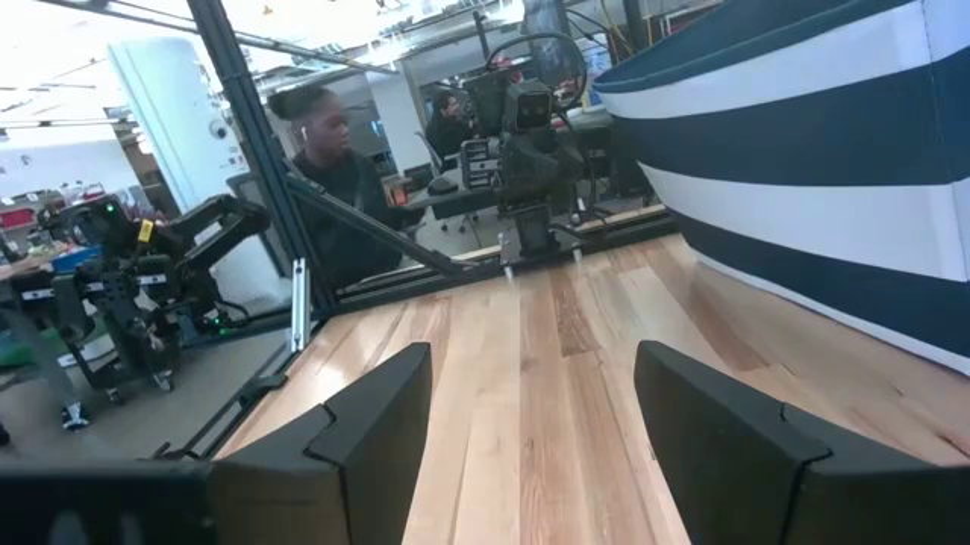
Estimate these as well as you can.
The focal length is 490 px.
Q: How far does the navy striped bin at <790, 111> sit from the gripper fingertips? Reply in plain English.
A: Measured from the fingertips, the navy striped bin at <790, 111> is 0.286 metres away.
